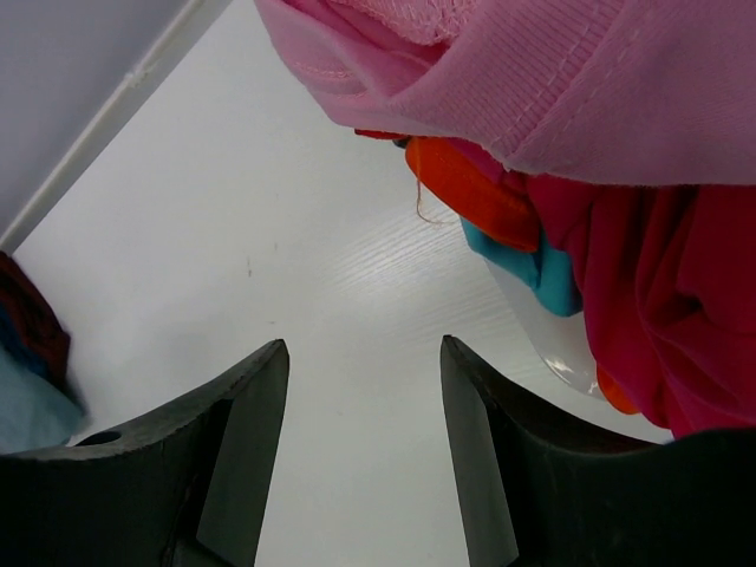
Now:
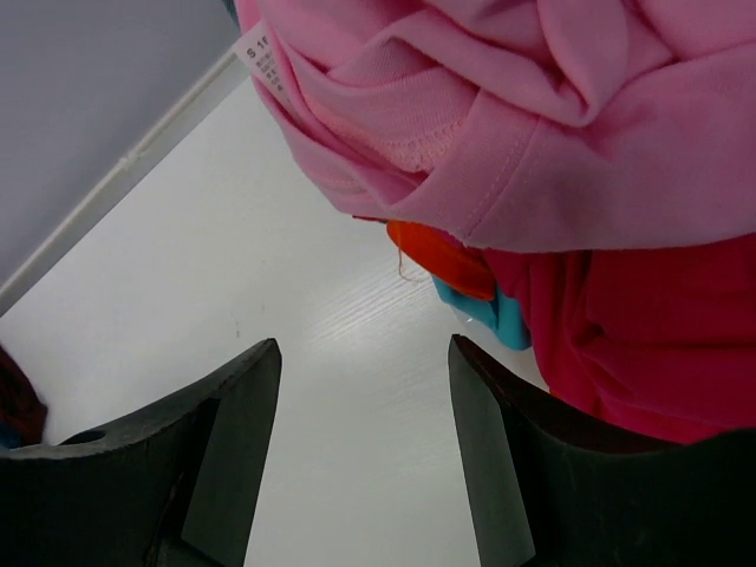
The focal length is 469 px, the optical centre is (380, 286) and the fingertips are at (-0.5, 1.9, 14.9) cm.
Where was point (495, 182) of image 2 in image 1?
[568, 55]
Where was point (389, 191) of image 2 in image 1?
[390, 78]
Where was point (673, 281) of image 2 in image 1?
out of view
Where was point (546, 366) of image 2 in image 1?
[598, 341]
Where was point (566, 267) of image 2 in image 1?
[649, 212]
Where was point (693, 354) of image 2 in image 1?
out of view
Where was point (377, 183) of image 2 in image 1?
[371, 68]
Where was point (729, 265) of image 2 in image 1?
out of view
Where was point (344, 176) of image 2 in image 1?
[334, 64]
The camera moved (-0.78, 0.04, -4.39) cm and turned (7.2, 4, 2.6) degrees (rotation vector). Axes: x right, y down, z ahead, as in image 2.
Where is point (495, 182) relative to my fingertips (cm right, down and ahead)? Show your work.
Same point in image 1: (568, 55)
Lens distortion: small
Without the rotation = (568, 55) rotated by (-7.2, -4, -2.6) degrees = (514, 122)
Shift in y = 122 - 182 = -60 px
Pixels from centre = 122 - 286 = -164 px
Depth = (focal length * move down - pixels from centre * move ahead) / shift = (469 * 0.04 - (-164) * (-4.39)) / (-60) = (18.76 - 719.96) / (-60) = -701.2 / (-60) = 11.7 cm
Right of the camera = (x - centre x) * depth / focal length = (495 - 380) * 11.7 / 469 = 2.9 cm
Down from the camera = (y - centre y) * depth / focal length = (182 - 286) * 11.7 / 469 = -2.6 cm
From the fingertips = (right, down, depth) - fingertips = (2.9, -2.6, 11.7) - (-0.5, 1.9, 14.9) = (3.4, -4.5, -3.2) cm
Between the fingers? no
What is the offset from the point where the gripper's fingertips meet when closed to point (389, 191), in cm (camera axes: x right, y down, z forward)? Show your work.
Same point in image 1: (390, 78)
Lens distortion: small
Without the rotation = (390, 78) rotated by (-7.2, -4, -2.6) degrees = (350, 145)
Shift in y = 145 - 191 = -46 px
Pixels from centre = 145 - 286 = -141 px
Depth = (focal length * move down - pixels from centre * move ahead) / shift = (469 * 0.04 - (-141) * (-4.39)) / (-46) = (18.76 - 618.99) / (-46) = -600.23 / (-46) = 13.0 cm
Right of the camera = (x - centre x) * depth / focal length = (389 - 380) * 13.0 / 469 = 0.2 cm
Down from the camera = (y - centre y) * depth / focal length = (191 - 286) * 13.0 / 469 = -2.6 cm
From the fingertips = (right, down, depth) - fingertips = (0.2, -2.6, 13.0) - (-0.5, 1.9, 14.9) = (0.7, -4.5, -1.9) cm
Between the fingers? no
